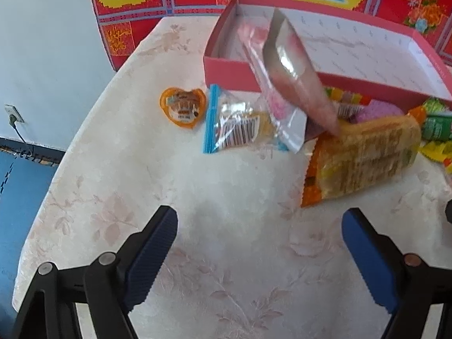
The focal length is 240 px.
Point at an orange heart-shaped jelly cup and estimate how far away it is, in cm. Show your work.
Pixel: (183, 106)
Edges: (159, 106), (206, 109)
Size in pixels = sqrt((206 - 159)**2 + (109 - 106)**2) = 47 px
Actual size ~ 3.6 cm
Distance = focal length * actual size / size in pixels = 240 * 3.6 / 47 = 18.4 cm
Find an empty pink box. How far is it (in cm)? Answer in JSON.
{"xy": [440, 73], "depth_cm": 23.5}
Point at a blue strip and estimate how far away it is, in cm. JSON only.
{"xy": [212, 119], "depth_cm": 17.2}
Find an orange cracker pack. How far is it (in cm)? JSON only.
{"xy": [366, 157], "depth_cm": 13.5}
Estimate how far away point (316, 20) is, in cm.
30.4
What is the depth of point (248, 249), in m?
0.129
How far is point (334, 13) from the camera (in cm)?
29.4
